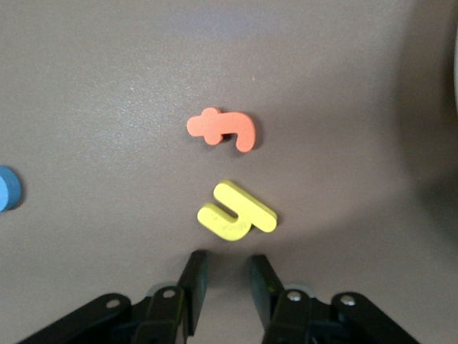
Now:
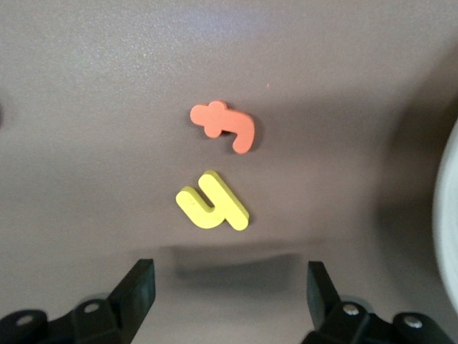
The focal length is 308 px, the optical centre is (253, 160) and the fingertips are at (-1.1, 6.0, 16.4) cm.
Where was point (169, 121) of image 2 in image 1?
[171, 143]
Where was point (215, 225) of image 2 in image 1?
[244, 234]
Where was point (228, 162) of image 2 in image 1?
[239, 166]
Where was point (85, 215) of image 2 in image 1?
[119, 259]
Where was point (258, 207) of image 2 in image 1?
[283, 203]
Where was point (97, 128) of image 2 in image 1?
[109, 171]
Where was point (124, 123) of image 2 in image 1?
[131, 158]
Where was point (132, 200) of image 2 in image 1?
[159, 232]
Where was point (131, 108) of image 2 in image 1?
[133, 143]
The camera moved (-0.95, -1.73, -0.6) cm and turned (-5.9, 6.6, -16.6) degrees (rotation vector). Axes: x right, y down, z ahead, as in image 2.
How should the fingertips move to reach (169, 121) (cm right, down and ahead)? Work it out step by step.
Same point in image 1: (171, 143)
Lens distortion: small
With the camera's turn undone = (171, 143) rotated by (5.9, -6.6, 16.6) degrees = (144, 81)
Parallax in y = 81 - 121 = -40 px
Pixels from centre = 81 - 160 = -79 px
Depth = (focal length * move down - pixels from centre * move ahead) / parallax = (308 * (-1.73) - (-79) * (-0.6)) / (-40) = (-532.84 - 47.4) / (-40) = -580.24 / (-40) = 14.5 cm
Right of the camera = (x - centre x) * depth / focal length = (169 - 253) * 14.5 / 308 = -4.0 cm
Down from the camera = (y - centre y) * depth / focal length = (121 - 160) * 14.5 / 308 = -1.8 cm
From the fingertips = (right, down, depth) - fingertips = (-4.0, -1.8, 14.5) - (-1.1, 6.0, 16.4) = (-2.9, -7.8, -1.9) cm
Between the fingers? no
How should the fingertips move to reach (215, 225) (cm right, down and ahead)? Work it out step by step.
Same point in image 1: (244, 234)
Lens distortion: small
With the camera's turn undone = (244, 234) rotated by (5.9, -6.6, 16.6) degrees = (193, 192)
Parallax in y = 192 - 225 = -33 px
Pixels from centre = 192 - 160 = 32 px
Depth = (focal length * move down - pixels from centre * move ahead) / parallax = (308 * (-1.73) - 32 * (-0.6)) / (-33) = (-532.84 - (-19.2)) / (-33) = -513.64 / (-33) = 15.6 cm
Right of the camera = (x - centre x) * depth / focal length = (215 - 253) * 15.6 / 308 = -1.9 cm
Down from the camera = (y - centre y) * depth / focal length = (225 - 160) * 15.6 / 308 = 3.3 cm
From the fingertips = (right, down, depth) - fingertips = (-1.9, 3.3, 15.6) - (-1.1, 6.0, 16.4) = (-0.8, -2.7, -0.8) cm
Between the fingers? no
